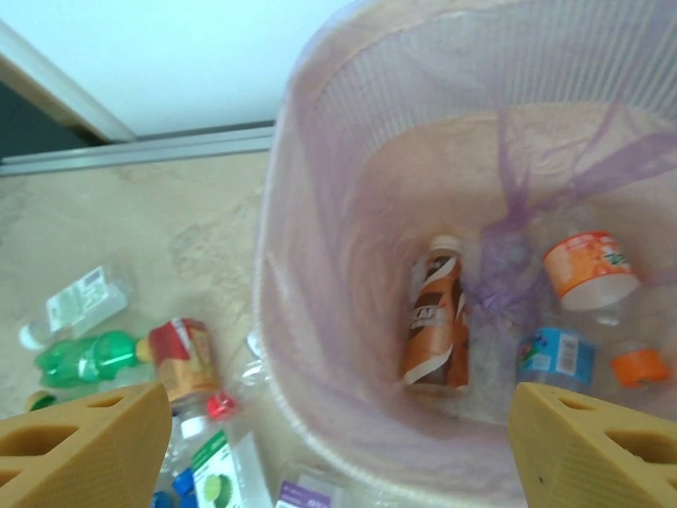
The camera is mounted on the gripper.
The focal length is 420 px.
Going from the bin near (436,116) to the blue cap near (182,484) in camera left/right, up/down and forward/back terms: 0.236 metres to the left, 0.344 metres down and 0.124 metres forward.
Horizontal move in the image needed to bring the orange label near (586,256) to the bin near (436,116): left.
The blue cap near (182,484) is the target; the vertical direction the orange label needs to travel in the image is down.
